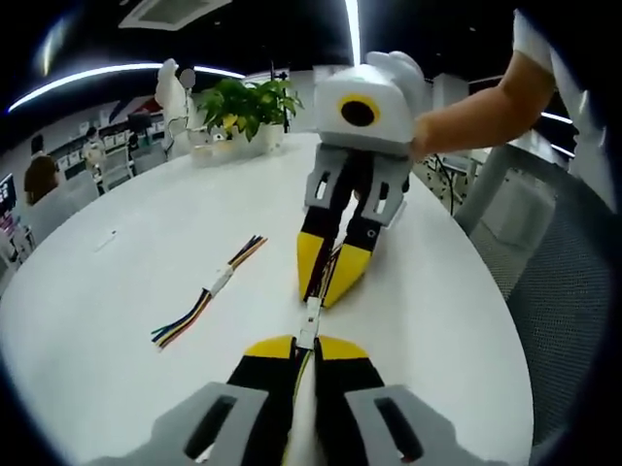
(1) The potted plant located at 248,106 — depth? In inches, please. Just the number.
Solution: 21.8
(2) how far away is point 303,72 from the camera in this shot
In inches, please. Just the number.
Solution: 156.3
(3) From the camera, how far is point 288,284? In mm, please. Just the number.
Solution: 174
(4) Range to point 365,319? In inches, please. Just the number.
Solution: 5.6
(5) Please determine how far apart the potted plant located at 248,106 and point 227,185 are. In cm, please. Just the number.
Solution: 36.1
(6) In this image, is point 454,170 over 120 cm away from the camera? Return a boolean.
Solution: true
